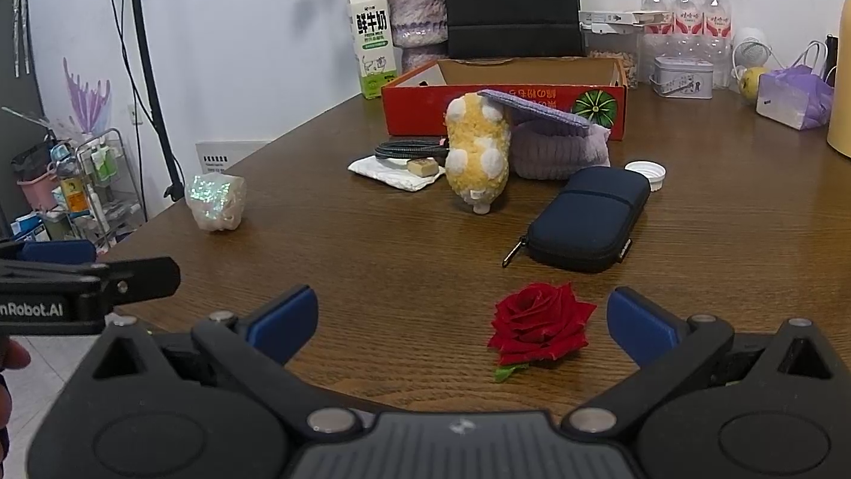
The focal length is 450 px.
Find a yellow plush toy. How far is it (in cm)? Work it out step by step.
Pixel: (478, 129)
Endpoints: (477, 94), (478, 213)
Apparent span = sqrt((478 - 477)^2 + (213 - 94)^2) = 119 px
Actual span ≈ 10.7 cm
Distance from the camera = focal length * actual span / apparent span = 450 * 10.7 / 119 = 40.5 cm
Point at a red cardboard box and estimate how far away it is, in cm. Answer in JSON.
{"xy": [600, 96], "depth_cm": 52.7}
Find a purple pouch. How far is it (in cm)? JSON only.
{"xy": [793, 96], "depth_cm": 54.0}
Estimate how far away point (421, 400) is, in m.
0.22
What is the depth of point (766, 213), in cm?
35.0
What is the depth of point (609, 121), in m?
0.54
